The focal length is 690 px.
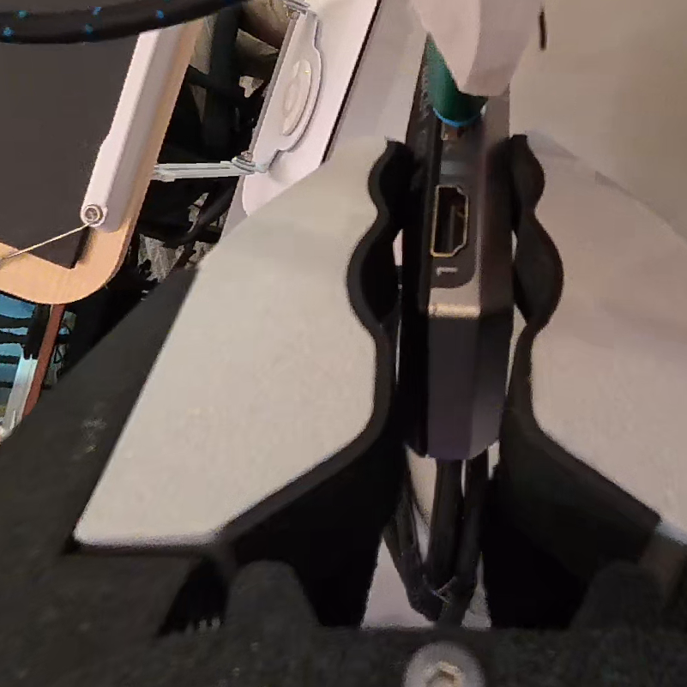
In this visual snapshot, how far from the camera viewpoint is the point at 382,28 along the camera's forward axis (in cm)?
42.5

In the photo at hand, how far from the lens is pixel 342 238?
0.10 metres

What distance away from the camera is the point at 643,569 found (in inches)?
2.43

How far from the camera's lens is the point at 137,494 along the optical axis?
0.243 feet

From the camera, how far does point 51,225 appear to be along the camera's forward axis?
1.474 feet

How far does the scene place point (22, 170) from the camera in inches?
17.34

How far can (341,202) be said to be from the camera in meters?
0.11

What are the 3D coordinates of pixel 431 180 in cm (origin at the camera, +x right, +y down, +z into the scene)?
(1.5, -2.8, 11.1)

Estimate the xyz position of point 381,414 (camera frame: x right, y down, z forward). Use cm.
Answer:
(0.5, 0.7, 7.7)

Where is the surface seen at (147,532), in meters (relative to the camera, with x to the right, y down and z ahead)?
(-0.017, 0.016, 0.071)

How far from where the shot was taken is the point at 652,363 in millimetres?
77

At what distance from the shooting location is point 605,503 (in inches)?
2.62
